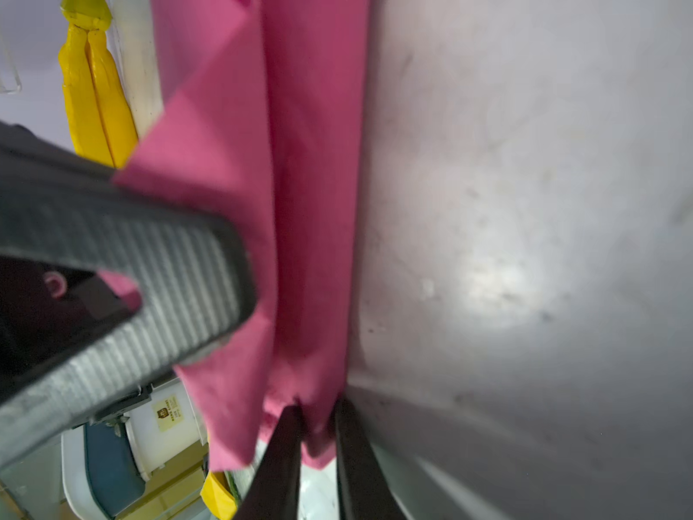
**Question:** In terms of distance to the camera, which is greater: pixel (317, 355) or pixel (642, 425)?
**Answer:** Probably pixel (317, 355).

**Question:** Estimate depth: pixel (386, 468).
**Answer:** 3.6 in or so.

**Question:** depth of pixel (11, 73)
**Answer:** Maybe 14.0 in.

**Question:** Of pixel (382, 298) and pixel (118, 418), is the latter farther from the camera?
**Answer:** yes

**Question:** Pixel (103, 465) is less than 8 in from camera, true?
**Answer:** no

